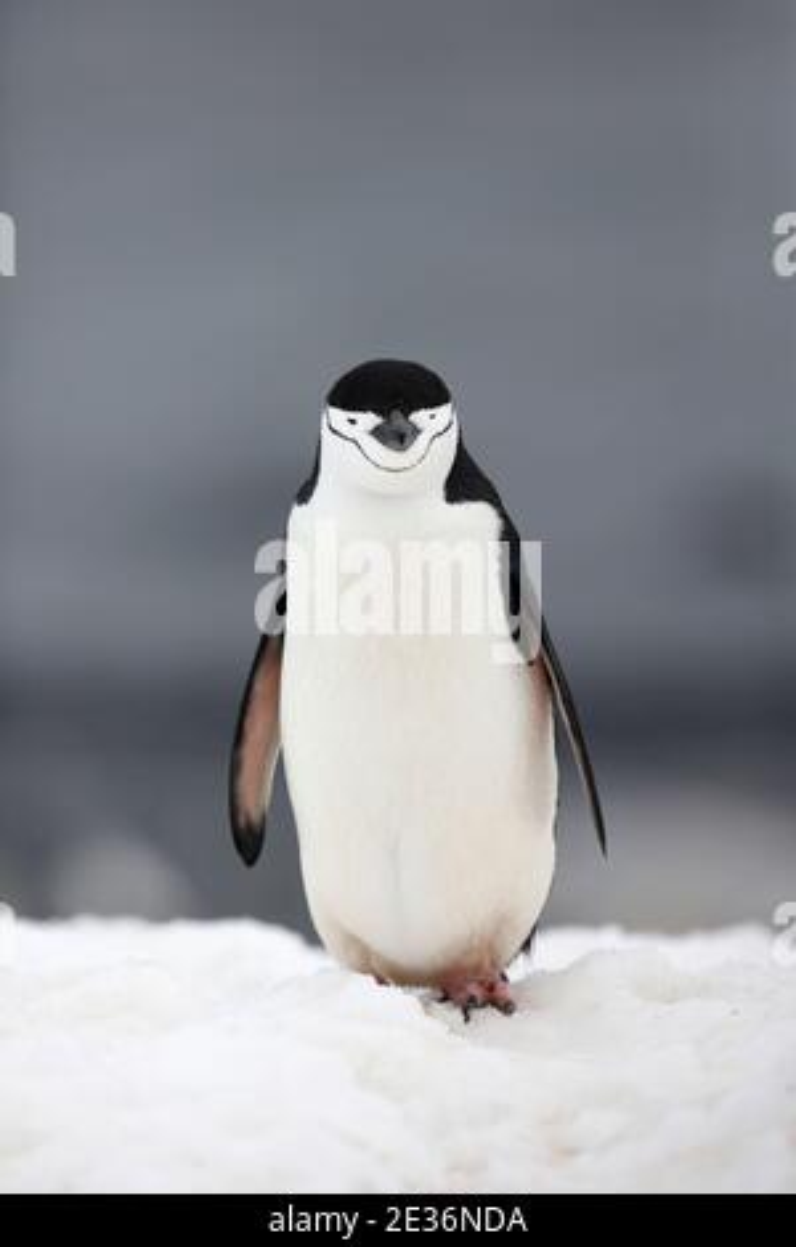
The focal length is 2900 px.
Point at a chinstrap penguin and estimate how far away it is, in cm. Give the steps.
Location: (412, 717)
Edges: (380, 362), (465, 1014)
Size in pixels = sqrt((465 - 380)**2 + (1014 - 362)**2) = 658 px
Actual size ~ 66.0 cm
Distance = focal length * actual size / size in pixels = 2900 * 66.0 / 658 = 290.9 cm
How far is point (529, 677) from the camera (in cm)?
296.5
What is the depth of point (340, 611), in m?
2.894
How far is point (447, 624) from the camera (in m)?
2.881
